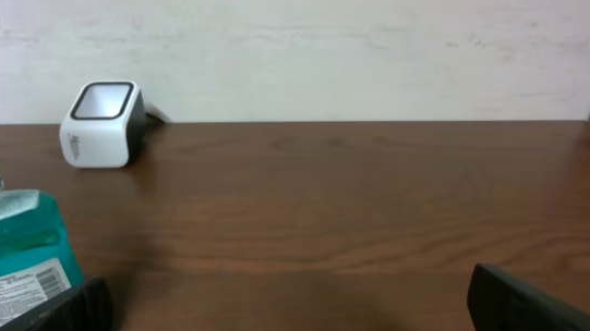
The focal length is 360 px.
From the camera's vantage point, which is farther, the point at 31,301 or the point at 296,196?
the point at 296,196

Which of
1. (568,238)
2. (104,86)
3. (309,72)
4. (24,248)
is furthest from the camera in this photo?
(309,72)

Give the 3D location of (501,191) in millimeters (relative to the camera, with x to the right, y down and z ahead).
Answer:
(247, 31, 431)

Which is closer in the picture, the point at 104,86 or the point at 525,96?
the point at 104,86

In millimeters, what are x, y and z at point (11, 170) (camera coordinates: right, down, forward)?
(-381, 7, 456)

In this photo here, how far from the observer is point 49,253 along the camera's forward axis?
19.2 centimetres

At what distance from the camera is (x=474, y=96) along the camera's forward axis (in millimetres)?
591

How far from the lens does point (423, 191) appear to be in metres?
0.428

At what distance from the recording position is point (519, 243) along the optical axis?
35.1 cm

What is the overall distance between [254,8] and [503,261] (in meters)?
0.446

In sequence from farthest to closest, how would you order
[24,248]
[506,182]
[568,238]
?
1. [506,182]
2. [568,238]
3. [24,248]

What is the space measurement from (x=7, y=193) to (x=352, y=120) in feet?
1.641

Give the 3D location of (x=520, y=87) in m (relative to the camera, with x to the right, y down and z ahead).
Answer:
(0.365, -0.126, 0.587)

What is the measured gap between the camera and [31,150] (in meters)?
0.506

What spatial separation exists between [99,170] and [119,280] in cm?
21.3

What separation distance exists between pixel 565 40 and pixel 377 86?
0.285m

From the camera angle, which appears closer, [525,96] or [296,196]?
[296,196]

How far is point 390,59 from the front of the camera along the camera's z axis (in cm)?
55.8

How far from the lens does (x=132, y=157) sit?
47.9 cm

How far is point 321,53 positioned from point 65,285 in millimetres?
459

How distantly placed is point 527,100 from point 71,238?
684 mm

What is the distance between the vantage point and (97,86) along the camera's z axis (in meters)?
0.498

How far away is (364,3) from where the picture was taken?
1.698 ft
